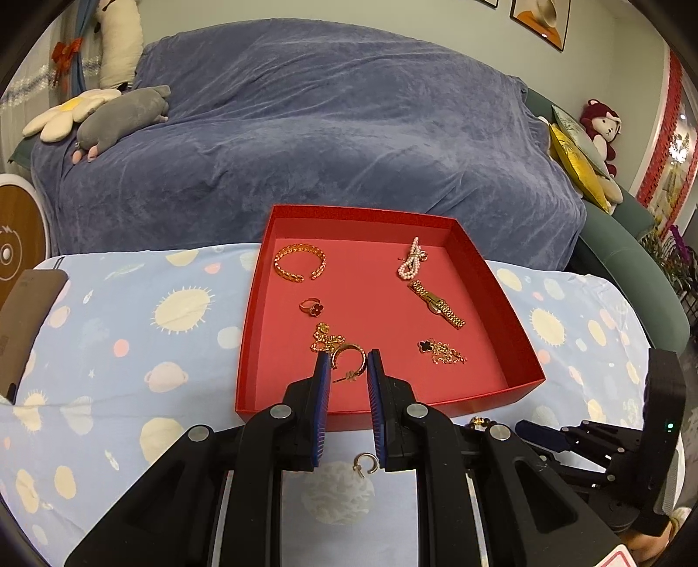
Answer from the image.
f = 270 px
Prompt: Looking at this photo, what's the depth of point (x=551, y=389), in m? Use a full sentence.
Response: From the lens, point (x=551, y=389) is about 0.229 metres away.

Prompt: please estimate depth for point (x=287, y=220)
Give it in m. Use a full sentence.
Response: Seen from the camera, point (x=287, y=220) lies at a depth of 0.314 metres.

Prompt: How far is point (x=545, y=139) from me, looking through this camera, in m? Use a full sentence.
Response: Relative to the camera, point (x=545, y=139) sits at a depth of 0.977 metres.

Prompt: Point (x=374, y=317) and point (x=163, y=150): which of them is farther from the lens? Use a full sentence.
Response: Between point (x=374, y=317) and point (x=163, y=150), the more distant from the lens is point (x=163, y=150).

